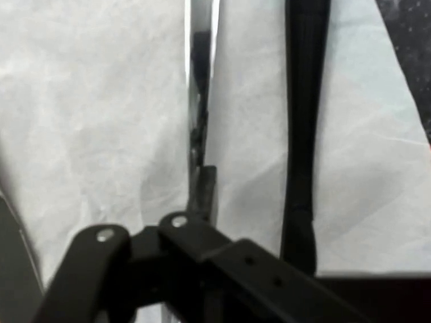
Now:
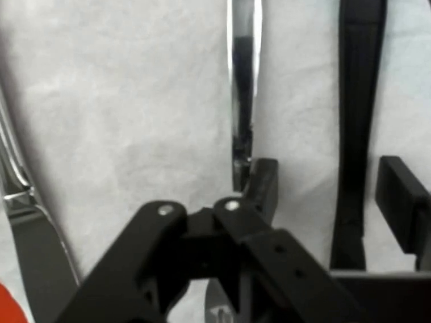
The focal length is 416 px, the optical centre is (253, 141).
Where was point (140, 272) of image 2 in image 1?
on the gripper
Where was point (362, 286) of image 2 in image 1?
on the gripper
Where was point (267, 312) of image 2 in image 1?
on the gripper
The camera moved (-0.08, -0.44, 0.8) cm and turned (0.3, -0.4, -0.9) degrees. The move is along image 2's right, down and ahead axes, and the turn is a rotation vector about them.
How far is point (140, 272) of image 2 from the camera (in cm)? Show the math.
In image 1: it moves with the camera, so can't triangulate
Depth: about 9.4 cm
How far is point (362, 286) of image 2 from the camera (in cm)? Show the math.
In image 1: it moves with the camera, so can't triangulate
Depth: about 9.2 cm
